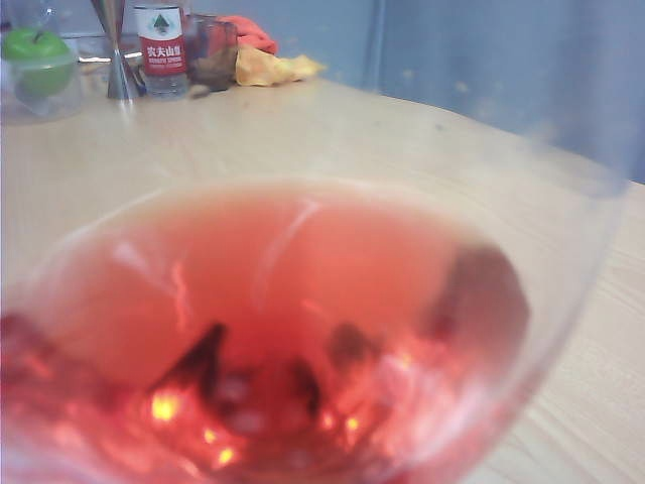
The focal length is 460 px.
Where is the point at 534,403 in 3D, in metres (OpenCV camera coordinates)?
(0.096, 0.076, 0.215)

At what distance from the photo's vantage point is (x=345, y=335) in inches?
10.05

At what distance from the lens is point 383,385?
223 mm

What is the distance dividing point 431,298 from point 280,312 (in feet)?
0.310

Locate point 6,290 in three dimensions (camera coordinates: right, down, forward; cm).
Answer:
(-20.4, 3.2, 29.1)

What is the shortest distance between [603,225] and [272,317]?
29.0cm

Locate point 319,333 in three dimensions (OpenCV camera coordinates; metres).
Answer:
(-0.005, 0.052, 0.257)

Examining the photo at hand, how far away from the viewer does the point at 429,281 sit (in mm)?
304

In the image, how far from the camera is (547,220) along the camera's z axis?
0.388 m

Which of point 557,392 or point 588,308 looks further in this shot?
point 588,308

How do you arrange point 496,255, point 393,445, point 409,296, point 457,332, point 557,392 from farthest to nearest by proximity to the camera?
point 496,255 > point 409,296 > point 457,332 > point 557,392 > point 393,445

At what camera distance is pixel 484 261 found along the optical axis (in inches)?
12.96

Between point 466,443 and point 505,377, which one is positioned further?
point 505,377

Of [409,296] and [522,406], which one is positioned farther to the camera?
[409,296]

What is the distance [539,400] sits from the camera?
0.217 meters

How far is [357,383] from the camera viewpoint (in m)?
0.224

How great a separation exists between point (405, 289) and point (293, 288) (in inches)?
2.83

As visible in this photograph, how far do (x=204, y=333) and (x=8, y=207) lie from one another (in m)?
0.269

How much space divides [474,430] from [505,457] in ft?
0.054

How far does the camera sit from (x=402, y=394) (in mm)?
219

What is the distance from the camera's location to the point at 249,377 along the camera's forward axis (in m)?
0.225

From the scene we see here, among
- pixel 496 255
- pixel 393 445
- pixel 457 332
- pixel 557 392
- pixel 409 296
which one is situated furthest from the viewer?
pixel 496 255
